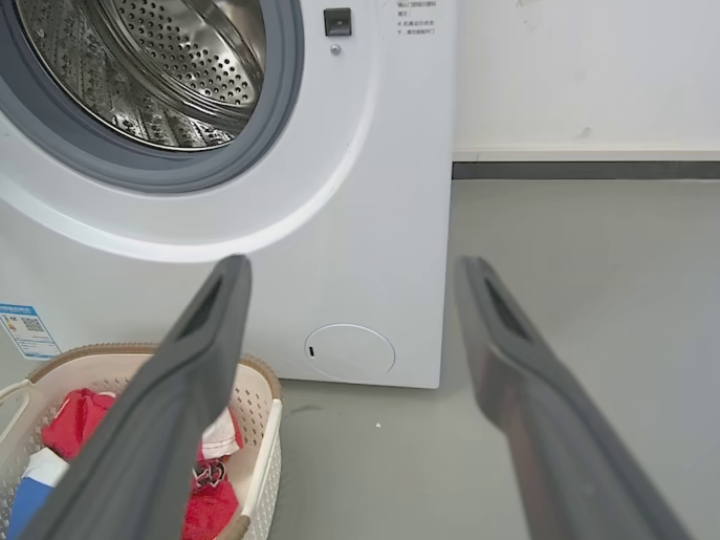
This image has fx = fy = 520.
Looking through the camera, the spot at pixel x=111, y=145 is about 22.2 inches away.
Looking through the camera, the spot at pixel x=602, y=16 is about 35.5 inches away.
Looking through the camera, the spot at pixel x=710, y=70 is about 37.1 inches away.
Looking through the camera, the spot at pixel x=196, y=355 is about 3.3 inches away.
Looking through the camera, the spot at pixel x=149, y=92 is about 32.2 inches away.
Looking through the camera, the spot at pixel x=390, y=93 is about 16.9 inches away.
